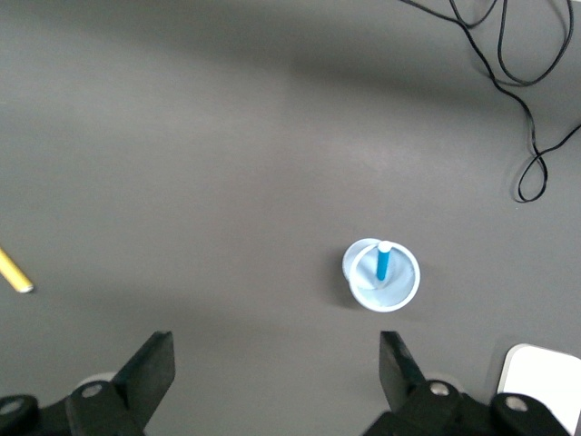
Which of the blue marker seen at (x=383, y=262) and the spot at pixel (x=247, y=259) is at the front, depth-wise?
the blue marker seen at (x=383, y=262)

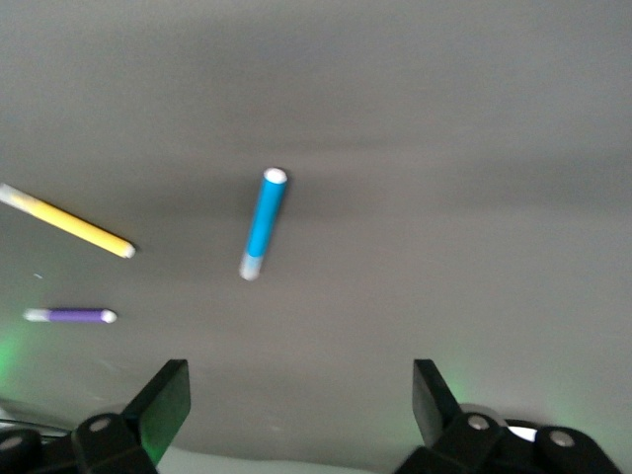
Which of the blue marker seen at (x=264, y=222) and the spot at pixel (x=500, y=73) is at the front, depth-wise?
the spot at pixel (x=500, y=73)

